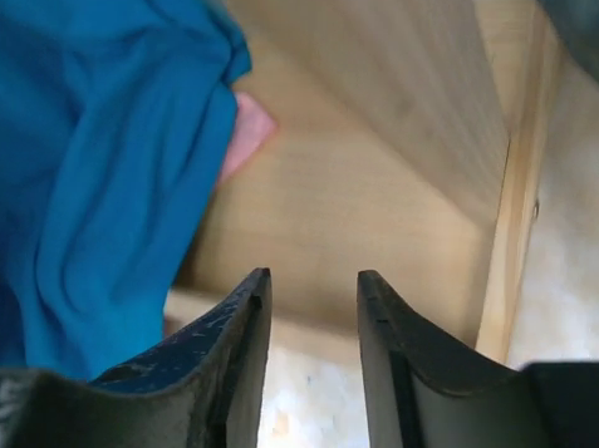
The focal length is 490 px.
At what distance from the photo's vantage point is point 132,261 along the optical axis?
0.355 meters

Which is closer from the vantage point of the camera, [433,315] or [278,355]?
[433,315]

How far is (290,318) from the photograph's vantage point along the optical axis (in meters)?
0.352

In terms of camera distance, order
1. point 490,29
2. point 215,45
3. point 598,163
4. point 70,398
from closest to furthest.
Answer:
point 70,398 → point 598,163 → point 490,29 → point 215,45

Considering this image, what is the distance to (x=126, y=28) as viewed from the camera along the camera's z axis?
0.361 meters

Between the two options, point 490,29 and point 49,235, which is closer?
point 490,29

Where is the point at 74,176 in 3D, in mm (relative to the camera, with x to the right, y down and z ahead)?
(-160, -34, 357)

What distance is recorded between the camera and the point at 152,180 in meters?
0.366

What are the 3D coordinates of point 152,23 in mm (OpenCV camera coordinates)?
(-108, -148, 364)

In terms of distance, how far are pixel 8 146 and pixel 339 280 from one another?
0.262 m

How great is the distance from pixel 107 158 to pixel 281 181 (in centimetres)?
12.7

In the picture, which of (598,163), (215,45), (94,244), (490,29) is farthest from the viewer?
(215,45)

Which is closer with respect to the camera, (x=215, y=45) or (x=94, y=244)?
(x=94, y=244)

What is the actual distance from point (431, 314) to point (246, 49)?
0.253 m

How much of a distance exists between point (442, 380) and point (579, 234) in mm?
253

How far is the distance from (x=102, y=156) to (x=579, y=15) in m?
0.322

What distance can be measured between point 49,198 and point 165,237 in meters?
0.098

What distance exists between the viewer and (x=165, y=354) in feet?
0.292

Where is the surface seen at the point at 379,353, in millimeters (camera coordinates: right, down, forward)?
(15, 24, 93)

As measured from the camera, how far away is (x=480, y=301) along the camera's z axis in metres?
0.297

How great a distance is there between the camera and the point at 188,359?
0.278 ft

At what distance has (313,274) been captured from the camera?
13.76 inches

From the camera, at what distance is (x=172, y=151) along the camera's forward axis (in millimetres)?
374
